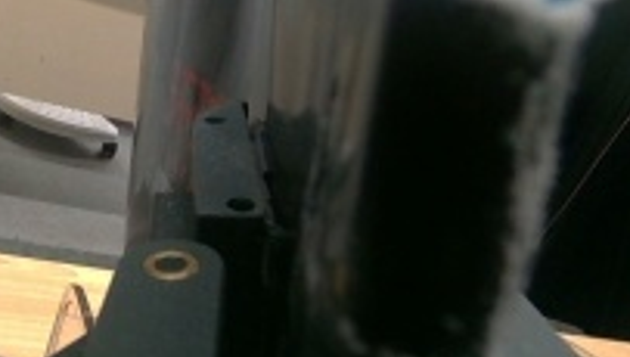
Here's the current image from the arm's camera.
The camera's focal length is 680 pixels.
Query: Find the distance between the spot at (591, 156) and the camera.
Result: The camera is 1.63 metres from the spot at (591, 156).
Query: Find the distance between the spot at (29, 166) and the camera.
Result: The camera is 1.82 metres from the spot at (29, 166).
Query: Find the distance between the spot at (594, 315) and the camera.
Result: The camera is 1.86 metres from the spot at (594, 315).
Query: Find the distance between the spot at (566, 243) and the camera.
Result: The camera is 1.73 metres from the spot at (566, 243).
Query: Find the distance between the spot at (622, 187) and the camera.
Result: The camera is 1.68 metres from the spot at (622, 187).
